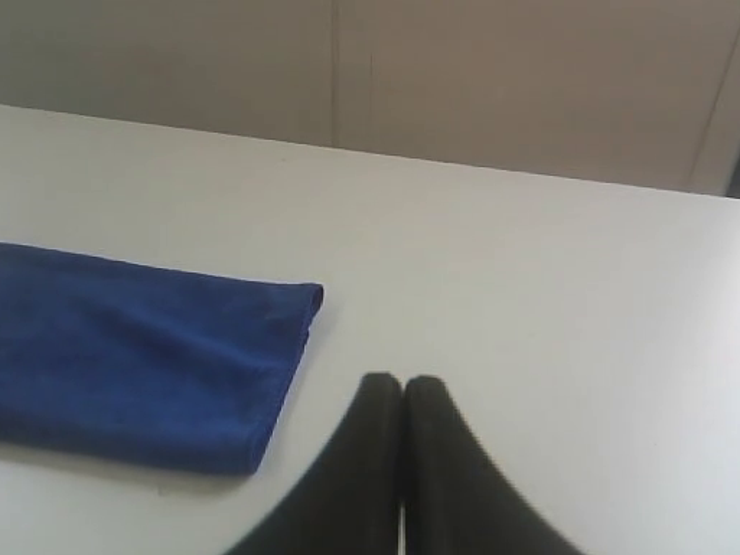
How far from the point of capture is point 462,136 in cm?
105.7

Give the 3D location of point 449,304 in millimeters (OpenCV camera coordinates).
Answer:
(63, 22, 559)

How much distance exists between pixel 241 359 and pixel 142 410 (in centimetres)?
7.0

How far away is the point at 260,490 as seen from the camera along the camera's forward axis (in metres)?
0.43

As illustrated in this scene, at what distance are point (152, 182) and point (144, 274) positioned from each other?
16.1 centimetres

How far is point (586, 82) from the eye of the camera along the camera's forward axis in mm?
980

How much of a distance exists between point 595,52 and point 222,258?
2.058 feet

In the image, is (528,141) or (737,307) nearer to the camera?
(737,307)

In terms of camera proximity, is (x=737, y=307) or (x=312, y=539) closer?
(x=312, y=539)

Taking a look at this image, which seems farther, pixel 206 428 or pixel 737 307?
pixel 737 307

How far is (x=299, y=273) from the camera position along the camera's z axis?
1.930ft

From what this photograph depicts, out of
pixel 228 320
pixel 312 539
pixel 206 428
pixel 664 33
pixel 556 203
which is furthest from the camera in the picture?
pixel 664 33

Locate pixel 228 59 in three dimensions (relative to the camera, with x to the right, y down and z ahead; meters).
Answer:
(-0.207, -0.320, 1.044)

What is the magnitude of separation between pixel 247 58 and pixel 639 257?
0.67m

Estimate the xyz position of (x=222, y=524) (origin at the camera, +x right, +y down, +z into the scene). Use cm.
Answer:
(-8.1, 13.7, 40.9)

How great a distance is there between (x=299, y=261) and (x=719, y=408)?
33.5 cm

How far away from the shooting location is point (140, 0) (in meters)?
1.01

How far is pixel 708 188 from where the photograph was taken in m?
1.06

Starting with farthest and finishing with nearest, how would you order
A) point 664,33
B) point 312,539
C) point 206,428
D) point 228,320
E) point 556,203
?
point 664,33 > point 556,203 > point 228,320 > point 206,428 > point 312,539

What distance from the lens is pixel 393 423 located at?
0.10m

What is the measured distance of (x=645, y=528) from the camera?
0.41 meters

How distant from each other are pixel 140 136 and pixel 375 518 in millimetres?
758

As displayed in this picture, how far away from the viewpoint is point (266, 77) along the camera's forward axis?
3.446ft
